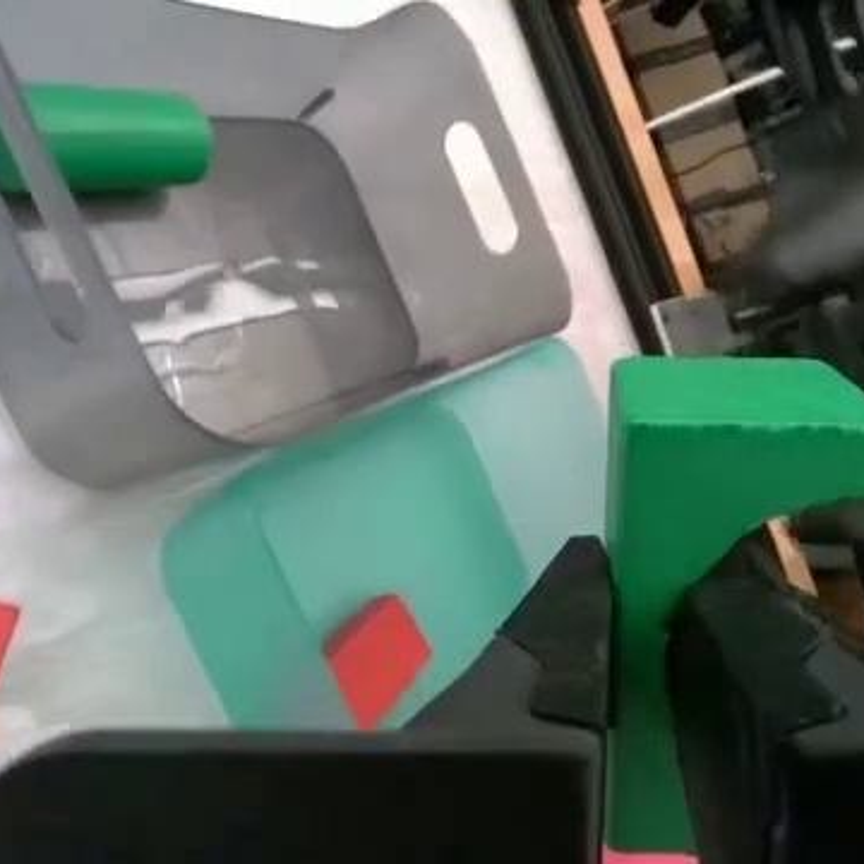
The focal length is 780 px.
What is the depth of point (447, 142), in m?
0.32
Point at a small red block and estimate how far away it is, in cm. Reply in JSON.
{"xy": [382, 654], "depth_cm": 27.8}
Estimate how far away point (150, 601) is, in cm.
23.5
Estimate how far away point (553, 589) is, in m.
0.09
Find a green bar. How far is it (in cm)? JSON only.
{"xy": [99, 133], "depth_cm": 22.4}
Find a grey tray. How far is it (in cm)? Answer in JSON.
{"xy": [459, 265], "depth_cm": 33.8}
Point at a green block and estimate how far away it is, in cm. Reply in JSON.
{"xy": [718, 519], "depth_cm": 8.5}
